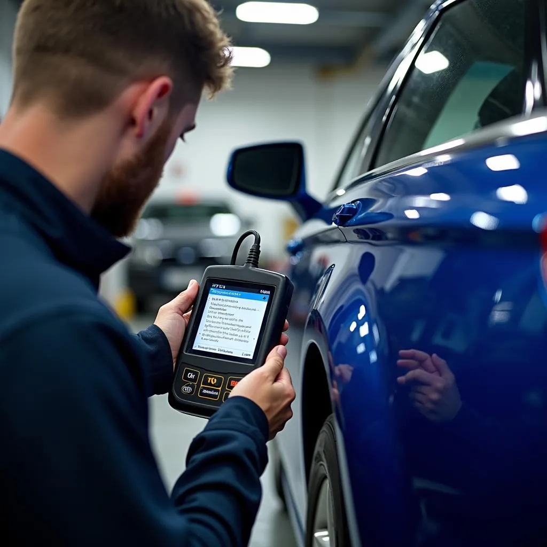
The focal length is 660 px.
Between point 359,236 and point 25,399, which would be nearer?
point 25,399

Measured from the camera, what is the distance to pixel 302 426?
146 centimetres

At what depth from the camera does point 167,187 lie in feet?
39.6

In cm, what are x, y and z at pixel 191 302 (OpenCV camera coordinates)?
(-17, 6, 139)

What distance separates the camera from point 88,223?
0.78 metres

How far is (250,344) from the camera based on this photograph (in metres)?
1.18

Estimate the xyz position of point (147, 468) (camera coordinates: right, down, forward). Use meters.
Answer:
(-0.13, 0.20, 0.69)

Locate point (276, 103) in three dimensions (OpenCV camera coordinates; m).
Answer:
(0.06, -3.18, 12.36)

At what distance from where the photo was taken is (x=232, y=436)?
866 millimetres

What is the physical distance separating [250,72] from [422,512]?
12.2 m

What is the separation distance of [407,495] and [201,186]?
37.6ft

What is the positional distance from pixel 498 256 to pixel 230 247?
7.60m

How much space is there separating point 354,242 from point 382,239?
17cm

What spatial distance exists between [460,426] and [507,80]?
63 cm

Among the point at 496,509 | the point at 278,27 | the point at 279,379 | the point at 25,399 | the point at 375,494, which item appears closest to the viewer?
the point at 25,399

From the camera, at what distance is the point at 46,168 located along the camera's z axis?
0.77 m

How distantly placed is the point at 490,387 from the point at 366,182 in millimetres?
663

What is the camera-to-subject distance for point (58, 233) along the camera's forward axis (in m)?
0.75

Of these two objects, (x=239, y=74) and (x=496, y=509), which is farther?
(x=239, y=74)

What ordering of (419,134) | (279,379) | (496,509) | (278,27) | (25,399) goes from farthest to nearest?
1. (278,27)
2. (419,134)
3. (279,379)
4. (496,509)
5. (25,399)

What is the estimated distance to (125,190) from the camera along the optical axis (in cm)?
86

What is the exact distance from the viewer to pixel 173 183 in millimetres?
12031
